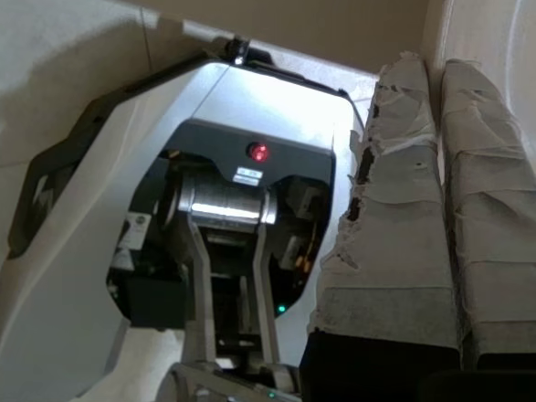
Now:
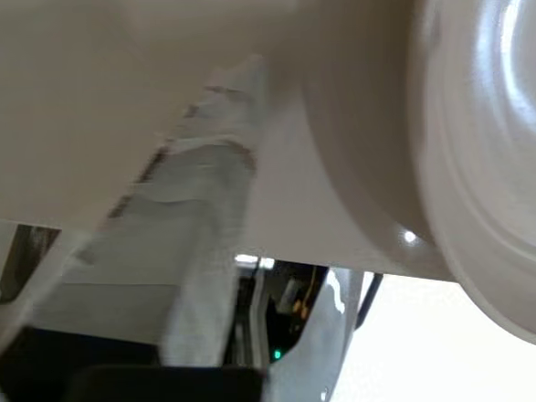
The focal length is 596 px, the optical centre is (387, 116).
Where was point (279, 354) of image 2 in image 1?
[283, 308]
